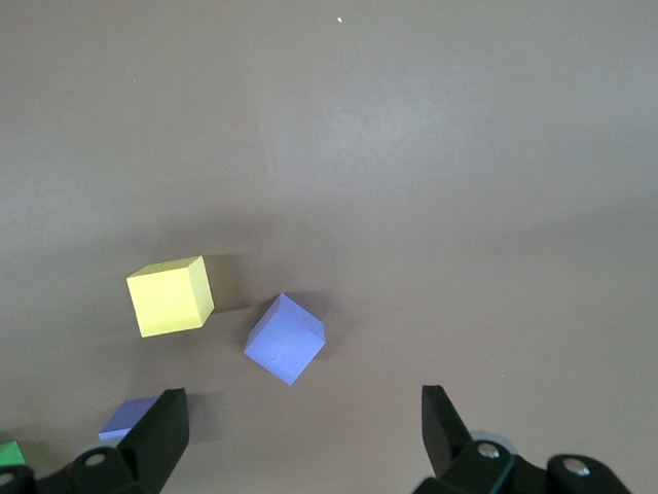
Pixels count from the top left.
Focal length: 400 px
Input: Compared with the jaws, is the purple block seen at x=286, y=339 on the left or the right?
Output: left
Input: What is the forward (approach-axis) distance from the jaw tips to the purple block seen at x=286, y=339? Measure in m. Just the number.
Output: 0.234
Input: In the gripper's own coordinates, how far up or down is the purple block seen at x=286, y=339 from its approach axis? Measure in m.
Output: 0.059 down
